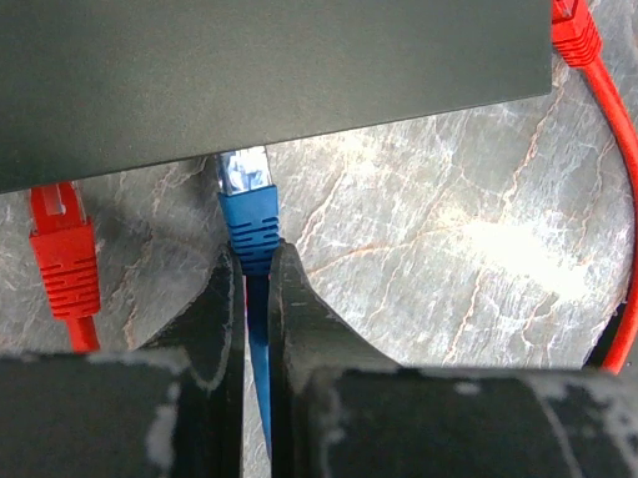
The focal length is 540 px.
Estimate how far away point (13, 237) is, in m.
0.133
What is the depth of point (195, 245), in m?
0.149
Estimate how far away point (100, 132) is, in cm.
10.9
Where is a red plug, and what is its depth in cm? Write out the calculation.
Location: (61, 237)
Edge pixels: (42, 273), (95, 263)
Size in pixels = √((95 - 42)² + (273 - 263)²) = 54 px
Real size ≈ 1.2 cm
Distance = focal length · real size / size in pixels = 540 · 1.2 / 54 = 12.0 cm
